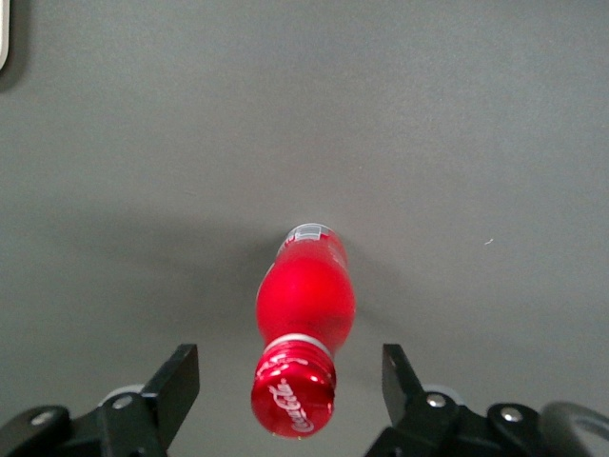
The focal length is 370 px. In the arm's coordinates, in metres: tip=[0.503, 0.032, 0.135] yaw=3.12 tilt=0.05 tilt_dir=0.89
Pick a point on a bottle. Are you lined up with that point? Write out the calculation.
Bottle: pixel (306, 296)
Going straight down, the gripper lands at: (285, 354)
Offset right in the image ≈ 0.009 m
Offset up in the image ≈ 0.019 m
Image right, in the arm's axes = (cos(yaw), sin(yaw)) = (cos(3.12), sin(3.12)) = (-1.000, 0.022)
Image up, in the arm's axes = (-sin(yaw), cos(yaw)) = (-0.022, -1.000)
Move = offset right × image right + offset up × image up = 0.009 × (-1.000, 0.022) + 0.019 × (-0.022, -1.000) = (-0.009, -0.019) m
Goal = tip + move = (0.503, 0.032) + (-0.009, -0.019) = (0.494, 0.013) m
Length of the move = √((-0.009)² + (-0.019)²) = 0.021 m
Lined up (within 0.02 m)? 0.021 ≥ 0.02, so no
